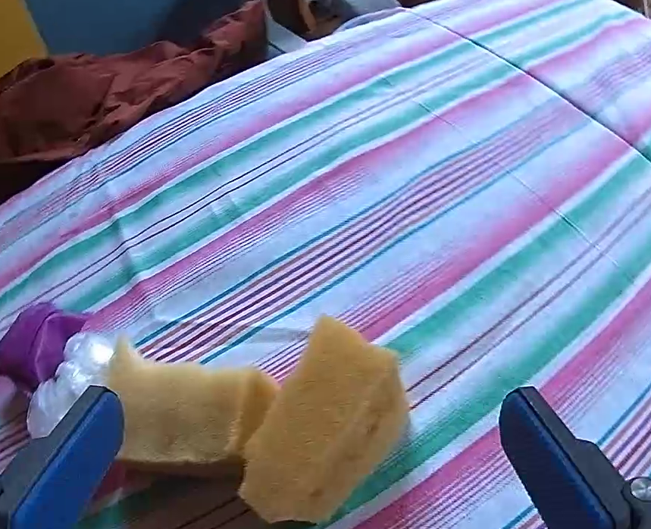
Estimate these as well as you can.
which farther the striped tablecloth seen at (549, 193) or the purple wrapper seen at (37, 337): The striped tablecloth
foreground pick, pixel (262, 353) vs pixel (377, 427): Pixel (377, 427)
viewer distance to pixel (361, 228): 26.6 cm
camera distance pixel (288, 3) minus pixel (153, 438): 96.4 cm
pixel (251, 289) camera depth: 25.3 cm
